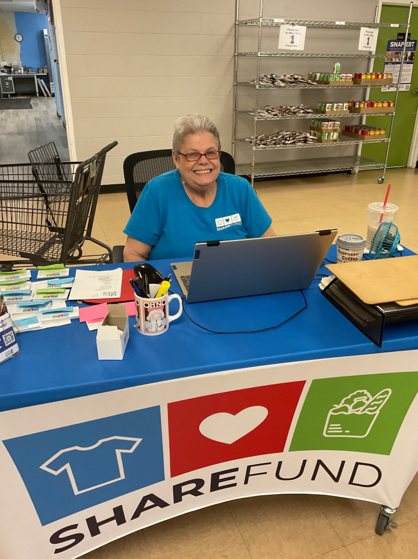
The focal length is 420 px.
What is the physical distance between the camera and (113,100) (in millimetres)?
4656

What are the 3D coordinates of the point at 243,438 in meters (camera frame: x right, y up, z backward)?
(0.11, -0.49, -1.27)

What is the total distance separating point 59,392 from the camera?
1.00m

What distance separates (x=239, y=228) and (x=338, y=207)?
124 inches

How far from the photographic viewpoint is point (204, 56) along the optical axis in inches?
190

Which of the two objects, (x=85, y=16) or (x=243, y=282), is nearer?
(x=243, y=282)

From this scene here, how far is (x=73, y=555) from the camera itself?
1277 mm

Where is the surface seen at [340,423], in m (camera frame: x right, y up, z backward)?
(0.41, -0.45, -1.31)

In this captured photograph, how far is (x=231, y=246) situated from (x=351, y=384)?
55cm

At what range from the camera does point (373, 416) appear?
4.30 feet

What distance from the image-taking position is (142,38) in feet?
14.8

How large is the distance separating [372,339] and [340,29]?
5398mm

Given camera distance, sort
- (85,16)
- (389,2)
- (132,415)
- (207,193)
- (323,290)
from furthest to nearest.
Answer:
(389,2)
(85,16)
(207,193)
(323,290)
(132,415)

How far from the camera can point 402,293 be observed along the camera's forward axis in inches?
46.8

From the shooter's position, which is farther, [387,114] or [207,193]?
[387,114]

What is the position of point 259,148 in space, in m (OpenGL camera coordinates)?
(0.61, 1.56, -4.97)

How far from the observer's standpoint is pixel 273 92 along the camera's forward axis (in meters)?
5.28

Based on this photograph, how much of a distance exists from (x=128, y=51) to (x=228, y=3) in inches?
49.8

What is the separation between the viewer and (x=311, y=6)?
5047 millimetres

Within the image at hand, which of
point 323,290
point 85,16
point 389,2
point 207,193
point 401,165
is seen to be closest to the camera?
point 323,290

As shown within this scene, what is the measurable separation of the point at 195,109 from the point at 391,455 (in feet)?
15.1

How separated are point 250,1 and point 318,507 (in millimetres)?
5174

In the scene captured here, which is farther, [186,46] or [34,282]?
[186,46]
